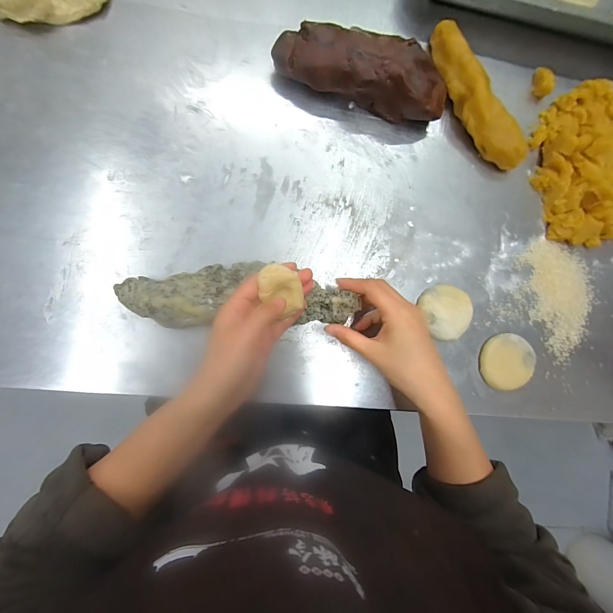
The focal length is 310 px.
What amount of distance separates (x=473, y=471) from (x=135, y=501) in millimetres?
288

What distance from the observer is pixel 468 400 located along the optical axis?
14.92 inches

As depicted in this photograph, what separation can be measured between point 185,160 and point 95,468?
31.8 centimetres

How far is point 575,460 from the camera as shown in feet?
4.268

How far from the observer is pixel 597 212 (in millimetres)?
380

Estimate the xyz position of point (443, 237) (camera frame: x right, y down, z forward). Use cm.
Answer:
(16.8, -8.4, 38.2)

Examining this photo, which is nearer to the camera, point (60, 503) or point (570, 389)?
point (60, 503)

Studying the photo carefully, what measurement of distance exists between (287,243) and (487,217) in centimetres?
25.3

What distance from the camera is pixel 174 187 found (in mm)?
353

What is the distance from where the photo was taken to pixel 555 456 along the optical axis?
133.6 cm

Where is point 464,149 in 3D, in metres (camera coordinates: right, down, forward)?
(0.198, -0.196, 0.390)

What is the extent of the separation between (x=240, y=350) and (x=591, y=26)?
553 millimetres

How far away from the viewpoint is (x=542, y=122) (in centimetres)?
39.2

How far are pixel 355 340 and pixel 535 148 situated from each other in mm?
348

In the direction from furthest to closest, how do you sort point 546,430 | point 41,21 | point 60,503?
point 546,430
point 41,21
point 60,503

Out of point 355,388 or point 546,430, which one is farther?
point 546,430

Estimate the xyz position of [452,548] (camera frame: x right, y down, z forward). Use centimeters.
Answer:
(9.8, 16.1, 20.9)

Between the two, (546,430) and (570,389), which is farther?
(546,430)

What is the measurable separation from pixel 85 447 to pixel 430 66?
514mm

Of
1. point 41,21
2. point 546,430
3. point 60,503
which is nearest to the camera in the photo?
point 60,503

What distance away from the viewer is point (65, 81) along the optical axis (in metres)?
0.346

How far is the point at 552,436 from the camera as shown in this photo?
1.337 meters

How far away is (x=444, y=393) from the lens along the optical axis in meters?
0.282
